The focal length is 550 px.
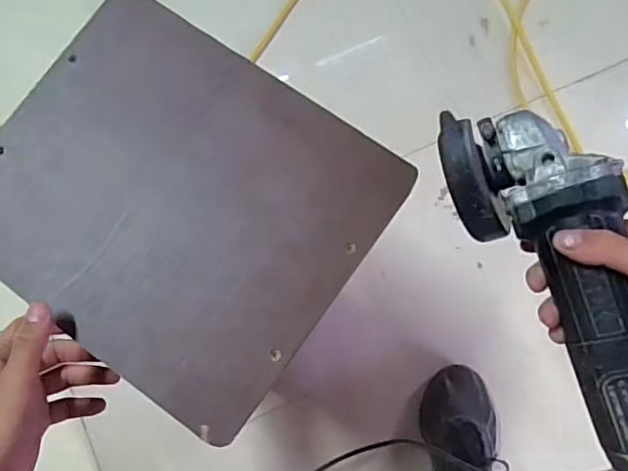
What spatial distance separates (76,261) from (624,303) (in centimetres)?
38.8

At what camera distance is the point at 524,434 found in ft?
2.938

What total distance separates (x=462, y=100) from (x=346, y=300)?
0.396m

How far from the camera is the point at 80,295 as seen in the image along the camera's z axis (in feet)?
1.321

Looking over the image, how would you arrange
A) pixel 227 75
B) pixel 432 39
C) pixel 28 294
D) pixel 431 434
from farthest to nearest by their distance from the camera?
pixel 432 39, pixel 431 434, pixel 227 75, pixel 28 294

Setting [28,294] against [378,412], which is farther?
[378,412]

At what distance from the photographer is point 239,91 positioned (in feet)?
1.460

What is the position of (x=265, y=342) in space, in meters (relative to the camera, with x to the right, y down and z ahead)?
(-0.037, 0.080, 0.402)

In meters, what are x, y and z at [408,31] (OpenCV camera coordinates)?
(0.160, -0.356, 1.020)

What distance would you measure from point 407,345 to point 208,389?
59.2 centimetres

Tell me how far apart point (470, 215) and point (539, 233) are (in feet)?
0.159

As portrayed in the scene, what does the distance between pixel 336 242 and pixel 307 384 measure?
20.66 inches

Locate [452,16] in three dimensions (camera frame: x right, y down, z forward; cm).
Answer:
(23.8, -38.5, 104.0)

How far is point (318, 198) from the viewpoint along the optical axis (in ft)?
1.403

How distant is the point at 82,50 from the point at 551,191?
1.244ft

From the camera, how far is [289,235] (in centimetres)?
42.1

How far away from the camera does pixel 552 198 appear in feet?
1.299

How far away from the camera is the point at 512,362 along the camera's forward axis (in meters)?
0.922

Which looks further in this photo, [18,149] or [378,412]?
[378,412]

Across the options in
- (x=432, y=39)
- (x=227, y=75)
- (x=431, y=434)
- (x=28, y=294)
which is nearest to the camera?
(x=28, y=294)

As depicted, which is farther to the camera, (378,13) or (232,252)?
(378,13)

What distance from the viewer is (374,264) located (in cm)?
93.1

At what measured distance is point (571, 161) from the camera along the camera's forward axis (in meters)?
0.396
